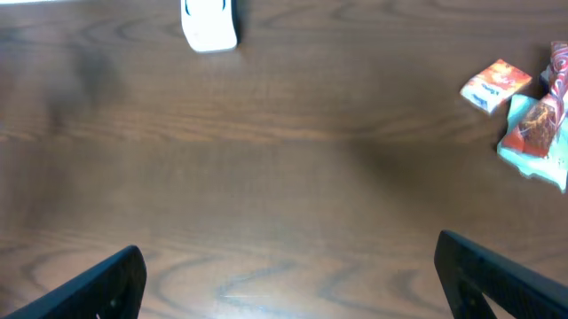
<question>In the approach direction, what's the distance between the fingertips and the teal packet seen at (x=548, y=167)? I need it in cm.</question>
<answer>25.3 cm</answer>
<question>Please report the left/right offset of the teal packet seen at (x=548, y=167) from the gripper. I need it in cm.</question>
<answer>right 33.5 cm</answer>
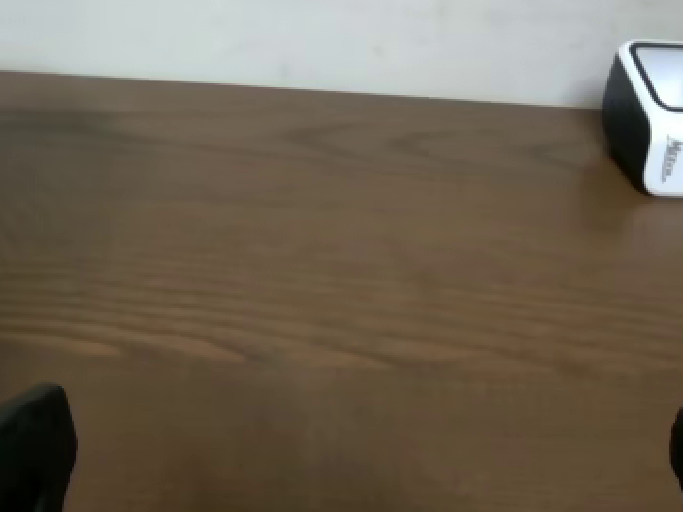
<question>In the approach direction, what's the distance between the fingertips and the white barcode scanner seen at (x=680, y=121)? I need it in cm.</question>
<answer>36.6 cm</answer>
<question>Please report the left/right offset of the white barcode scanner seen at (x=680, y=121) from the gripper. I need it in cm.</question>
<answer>right 22.5 cm</answer>
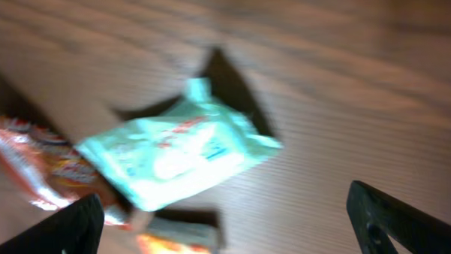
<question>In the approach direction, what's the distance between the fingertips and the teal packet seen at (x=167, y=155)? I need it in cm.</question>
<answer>6.9 cm</answer>
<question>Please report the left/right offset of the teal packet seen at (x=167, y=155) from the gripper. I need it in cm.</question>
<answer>left 3.5 cm</answer>
